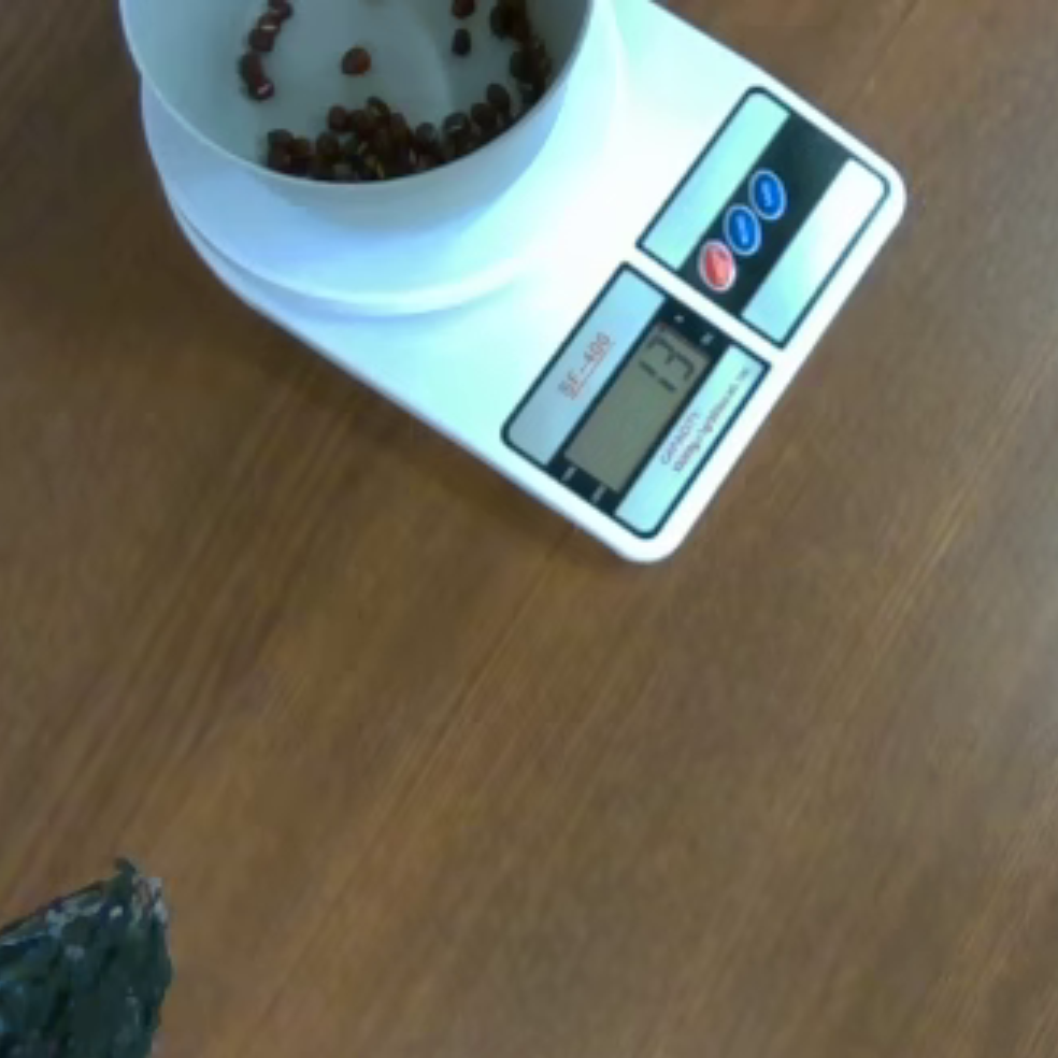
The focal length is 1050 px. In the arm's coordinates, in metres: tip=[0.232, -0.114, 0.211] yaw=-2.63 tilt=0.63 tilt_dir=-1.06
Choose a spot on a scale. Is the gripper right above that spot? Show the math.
Scale: at (585, 324)
Spot straight below the gripper: (663, 826)
Offset right in the picture ≈ -0.026 m
Offset up in the picture ≈ 0.149 m
Picture right, in the arm's axes = (cos(yaw), sin(yaw)) = (cos(-2.63), sin(-2.63)) = (-0.872, -0.490)
Picture up, in the arm's axes = (-sin(yaw), cos(yaw)) = (0.490, -0.872)
Move = offset right * picture right + offset up * picture up = -0.026 * (-0.872, -0.490) + 0.149 * (0.490, -0.872) = (0.096, -0.117) m
Target = tip + move = (0.232, -0.114) + (0.096, -0.117) = (0.328, -0.231) m
Length of the move = sqrt(0.096^2 + (-0.117)^2) = 0.151 m
Lined up (within 0.02 m)? 0.151 >= 0.02, so no
